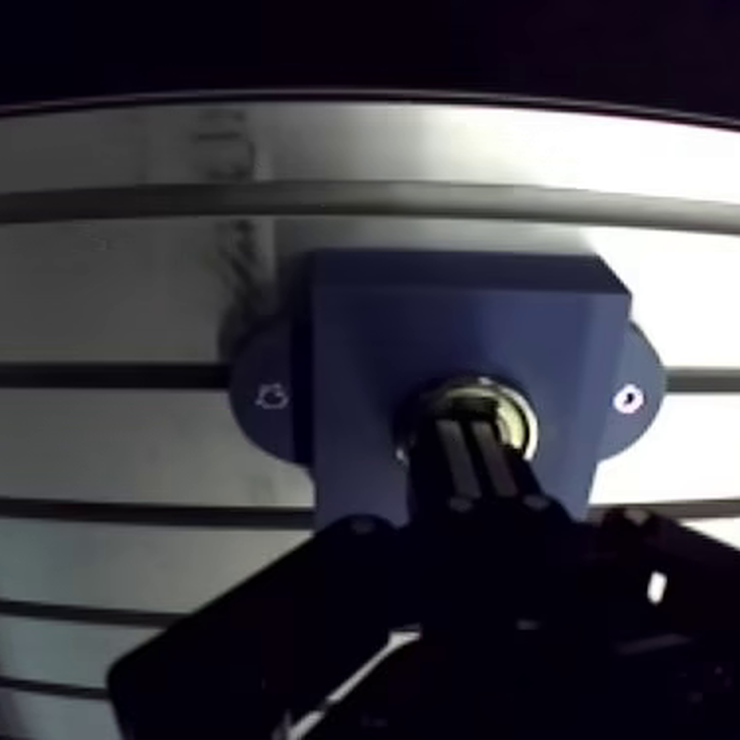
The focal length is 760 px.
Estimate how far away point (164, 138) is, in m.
0.171
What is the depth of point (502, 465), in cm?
15.4
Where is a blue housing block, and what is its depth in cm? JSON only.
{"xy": [463, 325], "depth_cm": 17.1}
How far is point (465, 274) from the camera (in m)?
0.172
